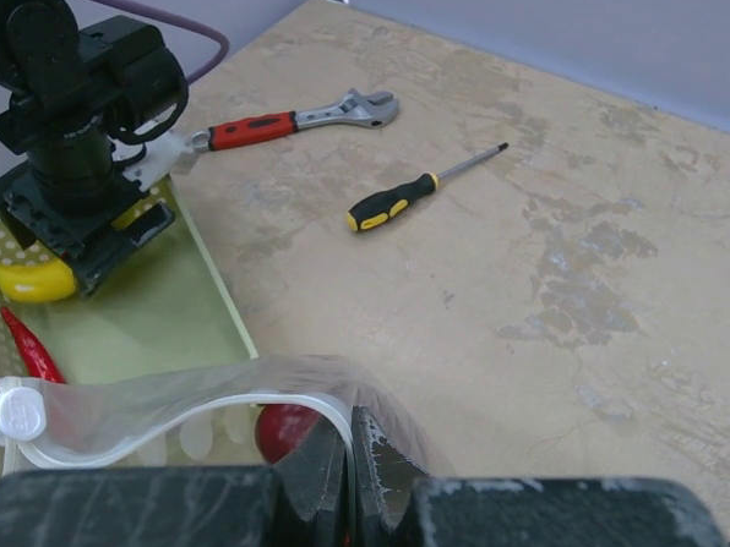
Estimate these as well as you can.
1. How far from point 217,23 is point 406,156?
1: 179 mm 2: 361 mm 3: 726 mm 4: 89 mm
2
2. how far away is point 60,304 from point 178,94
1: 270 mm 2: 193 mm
1
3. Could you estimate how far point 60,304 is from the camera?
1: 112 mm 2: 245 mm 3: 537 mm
3
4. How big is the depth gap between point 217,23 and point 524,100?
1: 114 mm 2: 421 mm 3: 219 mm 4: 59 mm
1
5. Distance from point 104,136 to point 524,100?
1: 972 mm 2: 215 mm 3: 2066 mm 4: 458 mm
4
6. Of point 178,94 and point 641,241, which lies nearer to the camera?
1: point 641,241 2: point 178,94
2
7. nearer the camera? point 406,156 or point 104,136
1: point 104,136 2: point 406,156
1
